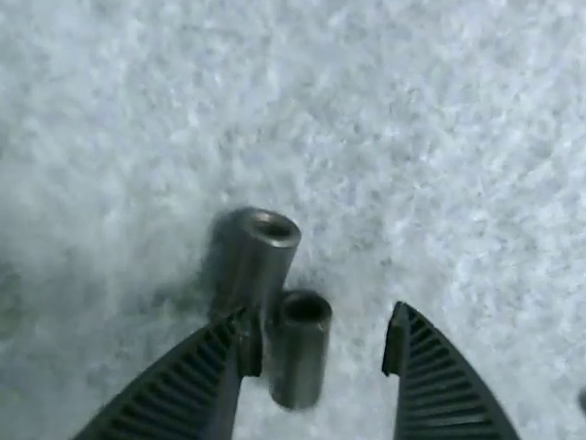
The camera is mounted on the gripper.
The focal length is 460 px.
<question>How far is pixel x=243, y=350 from me, looking through this camera? Reply in plain English.</question>
<answer>Pixel x=243, y=350 sits about 112 mm away.</answer>
<question>Is it more than 56 mm from the camera to pixel x=24, y=39? Yes or no?</question>
<answer>yes</answer>
<question>How far would I have to move to get from pixel x=151, y=110 to pixel x=423, y=129 in a straight line? Reply in plain English.</question>
<answer>70 mm or so.</answer>
<question>Which sits in front relative to the camera, pixel x=34, y=279 or pixel x=66, y=39? Reply in plain English.</question>
<answer>That's pixel x=66, y=39.</answer>
<question>Which of these is closer to the viewer: pixel x=423, y=129 or pixel x=574, y=428? Reply in plain English.</question>
<answer>Closer: pixel x=423, y=129</answer>
<question>Estimate the distance that separates pixel x=243, y=350 and pixel x=24, y=39. Reply in plain English.</question>
<answer>The distance is about 88 mm.</answer>
